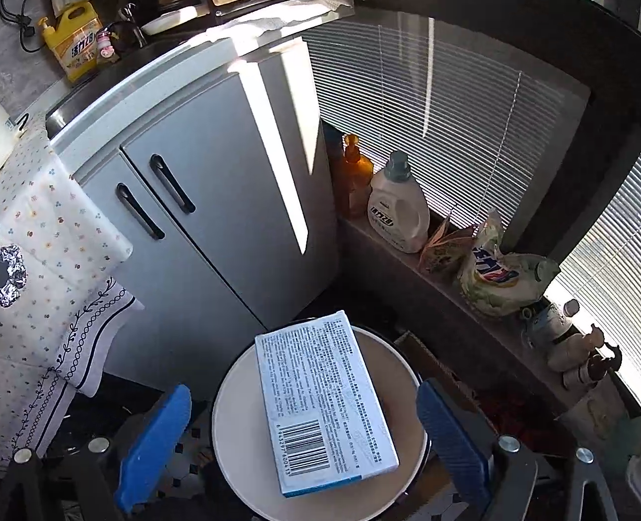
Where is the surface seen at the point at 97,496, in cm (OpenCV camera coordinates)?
(-5.2, 5.3, 4.0)

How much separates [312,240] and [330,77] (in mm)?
420

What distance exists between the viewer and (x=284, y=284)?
0.815m

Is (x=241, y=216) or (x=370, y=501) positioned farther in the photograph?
(x=241, y=216)

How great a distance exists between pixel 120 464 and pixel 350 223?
76.7cm

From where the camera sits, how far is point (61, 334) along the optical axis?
1.036 feet

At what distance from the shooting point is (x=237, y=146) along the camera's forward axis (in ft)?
1.488

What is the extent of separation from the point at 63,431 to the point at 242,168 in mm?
728

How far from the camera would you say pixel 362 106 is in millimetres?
641

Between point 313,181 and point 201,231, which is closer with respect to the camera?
point 201,231

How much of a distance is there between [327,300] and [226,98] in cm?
77.8

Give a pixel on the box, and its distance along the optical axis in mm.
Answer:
(325,406), 259 mm

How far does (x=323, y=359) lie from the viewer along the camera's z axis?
293 millimetres

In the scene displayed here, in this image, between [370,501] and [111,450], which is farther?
[370,501]

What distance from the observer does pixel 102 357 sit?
1.335ft

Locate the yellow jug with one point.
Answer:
(72, 41)

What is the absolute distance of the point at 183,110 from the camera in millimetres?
348

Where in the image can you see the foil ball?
[15,265]

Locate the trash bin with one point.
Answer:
(233, 418)

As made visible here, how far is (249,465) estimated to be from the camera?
0.298 meters

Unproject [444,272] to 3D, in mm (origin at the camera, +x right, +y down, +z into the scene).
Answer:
(286, 23, 666)
